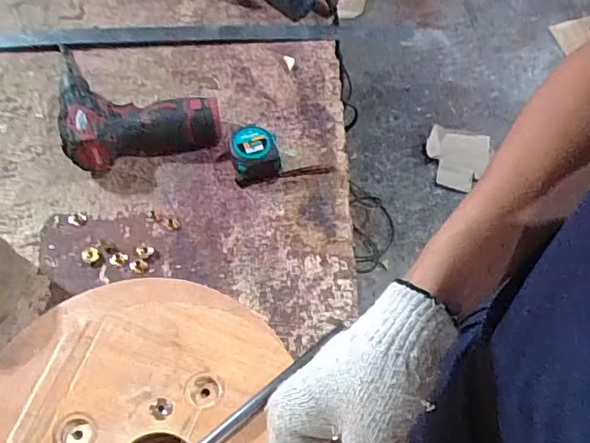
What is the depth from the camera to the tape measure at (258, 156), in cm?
67.8
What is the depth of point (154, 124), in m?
0.676
